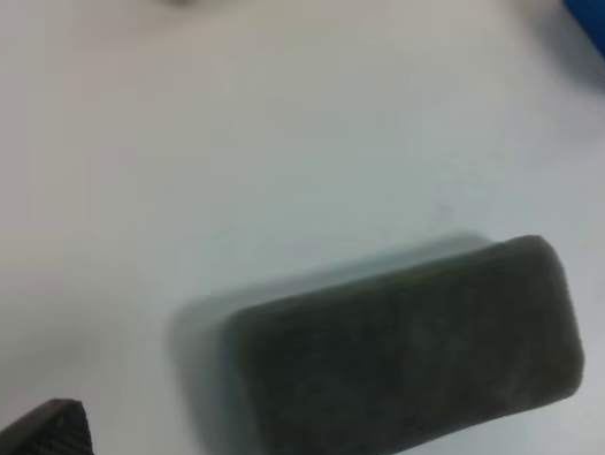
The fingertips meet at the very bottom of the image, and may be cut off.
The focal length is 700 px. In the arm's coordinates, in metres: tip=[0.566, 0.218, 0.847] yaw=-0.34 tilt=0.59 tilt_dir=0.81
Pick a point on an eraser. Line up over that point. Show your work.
Eraser: pixel (404, 357)
Where the gripper would land: (298, 411)
Error right in the image ≈ 0.033 m
Error up in the image ≈ 0.014 m
Image right, in the arm's axes = (cos(yaw), sin(yaw)) = (cos(-0.34), sin(-0.34)) = (0.943, -0.333)
Image up, in the arm's axes = (-sin(yaw), cos(yaw)) = (0.333, 0.943)
Move = error right × image right + error up × image up = 0.033 × (0.943, -0.333) + 0.014 × (0.333, 0.943) = (0.036, 0.002) m
New position = tip + move = (0.566, 0.218) + (0.036, 0.002) = (0.602, 0.220) m
Distance to move = √(0.036² + 0.002²) = 0.036 m
Lined up already (within 0.02 m)? 0.036 ≥ 0.02, so no
